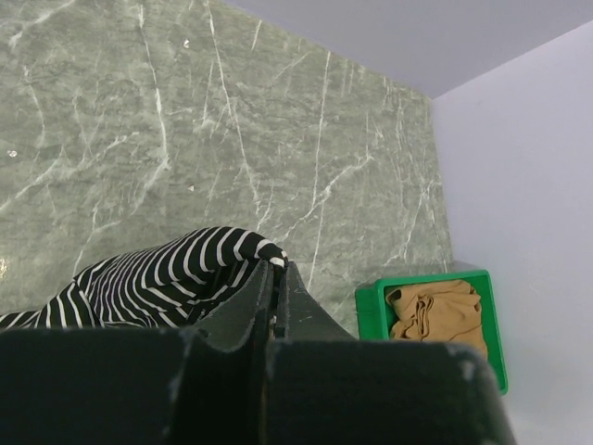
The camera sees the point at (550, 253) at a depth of 68.5cm.
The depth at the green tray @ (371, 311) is 55.3cm.
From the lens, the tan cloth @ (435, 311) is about 66.4cm away.
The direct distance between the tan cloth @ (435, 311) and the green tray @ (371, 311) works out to 18.4cm.
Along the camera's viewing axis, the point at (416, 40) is 66.4cm out.
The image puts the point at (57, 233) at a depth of 35.1cm.
